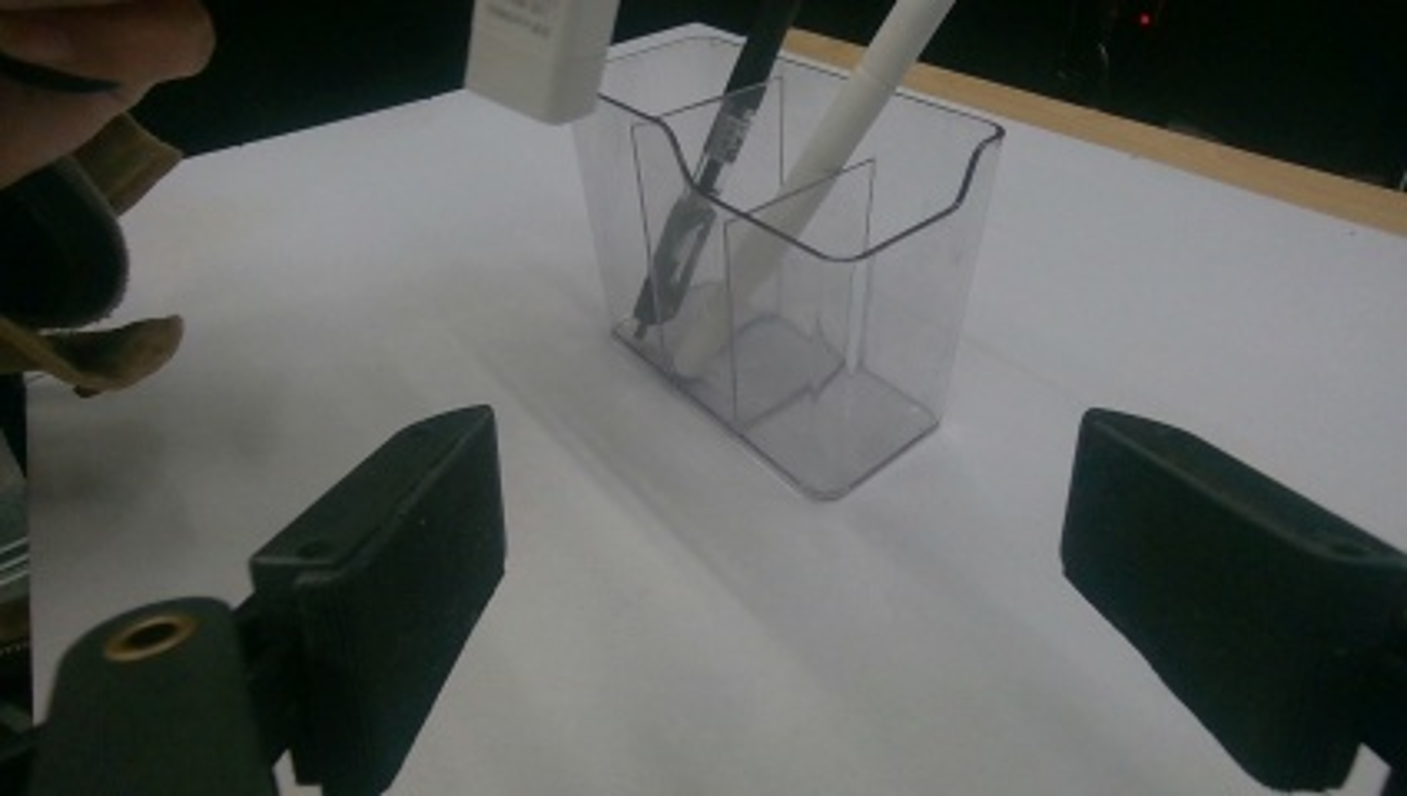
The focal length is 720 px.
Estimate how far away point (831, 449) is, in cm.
20.8
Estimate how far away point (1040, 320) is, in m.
0.29
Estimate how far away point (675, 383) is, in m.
0.27
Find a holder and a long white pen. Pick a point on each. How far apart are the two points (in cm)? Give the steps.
Holder: at (824, 376), depth ≈ 19.2 cm
Long white pen: at (834, 150), depth ≈ 20.8 cm
Offset in the image plane ≈ 6.6 cm
Depth offset = 20.8 - 19.2 = 1.6 cm
Distance = sqrt(offset in the image plane^2 + depth offset^2) = sqrt(6.6^2 + 1.6^2) = 6.8 cm
